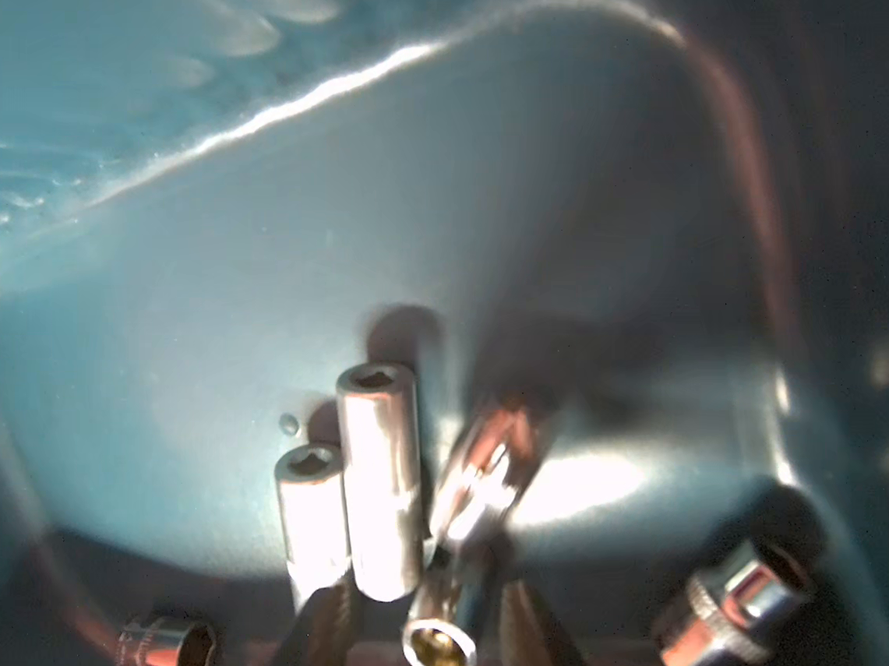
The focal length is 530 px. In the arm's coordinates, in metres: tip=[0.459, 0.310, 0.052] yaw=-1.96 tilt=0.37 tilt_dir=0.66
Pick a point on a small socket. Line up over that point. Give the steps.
Small socket: at (439, 642)
Where the gripper would land: (449, 543)
Gap right in the image ~ 0.001 m
Gap up in the image ~ -0.016 m
Image right, in the arm's axes = (cos(yaw), sin(yaw)) = (cos(-1.96), sin(-1.96)) = (-0.379, -0.925)
Image up, in the arm's axes = (-sin(yaw), cos(yaw)) = (0.925, -0.379)
Move = gap right * image right + gap up * image up = 0.001 * (-0.379, -0.925) + (-0.016) * (0.925, -0.379) = (-0.015, 0.005) m
Target = tip + move = (0.459, 0.310) + (-0.015, 0.005) = (0.444, 0.315) m
Length of the move = sqrt((-0.015)**2 + 0.005**2) = 0.016 m
Lined up already (within 0.02 m)? 0.016 < 0.02, so yes
